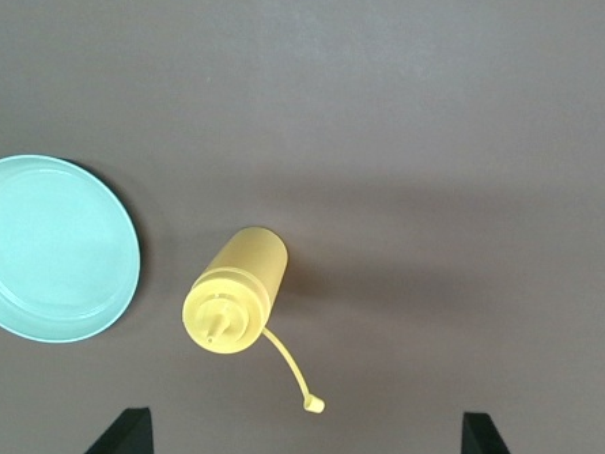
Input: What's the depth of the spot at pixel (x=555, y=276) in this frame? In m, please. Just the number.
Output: 0.528
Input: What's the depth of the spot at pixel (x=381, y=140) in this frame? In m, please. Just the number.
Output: 0.518
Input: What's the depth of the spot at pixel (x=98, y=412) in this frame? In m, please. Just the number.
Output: 0.625
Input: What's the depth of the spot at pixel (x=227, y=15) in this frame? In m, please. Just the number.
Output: 0.508
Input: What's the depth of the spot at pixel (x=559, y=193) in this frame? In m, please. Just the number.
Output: 0.509
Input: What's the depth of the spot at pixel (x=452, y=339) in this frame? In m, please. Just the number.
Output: 0.556
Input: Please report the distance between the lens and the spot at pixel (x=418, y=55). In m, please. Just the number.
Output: 0.496
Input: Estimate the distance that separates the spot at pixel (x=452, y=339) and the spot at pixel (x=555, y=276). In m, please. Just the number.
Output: 0.127
